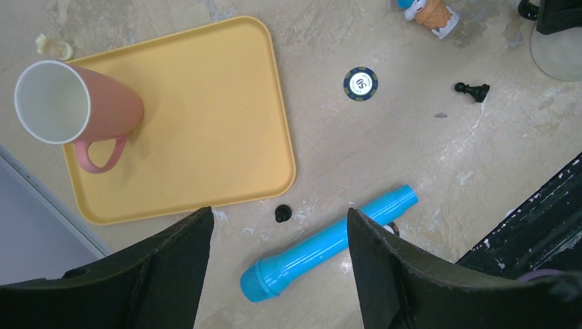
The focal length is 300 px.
Operator: What's the camera's distance to the spot at pixel (355, 62)? Use meters. Round it.
Robot: Approx. 0.35 metres
Operator: What's the camera's distance to the spot at pixel (184, 277)? Use meters. Round it.
Robot: Approx. 0.11 metres
Operator: What's the camera's distance to the spot at pixel (266, 256)? Use meters. Round it.
Robot: Approx. 0.39 metres
Operator: What's the camera's distance to the spot at pixel (363, 173)? Use meters. Round it.
Robot: Approx. 0.36 metres
Operator: What's the camera's distance to the spot at pixel (305, 162)? Use meters. Round it.
Robot: Approx. 0.37 metres
Operator: What's the camera's distance to the spot at pixel (245, 194)? Use meters. Round it.
Robot: Approx. 0.38 metres
Operator: Along the viewing direction, how far away is the spot at pixel (51, 42)? Use meters. Round it.
Robot: Approx. 0.36 metres
Operator: how far apart the spot at pixel (305, 162) and the spot at pixel (184, 277)
Use meters. Round it.
Robot: Approx. 0.27 metres
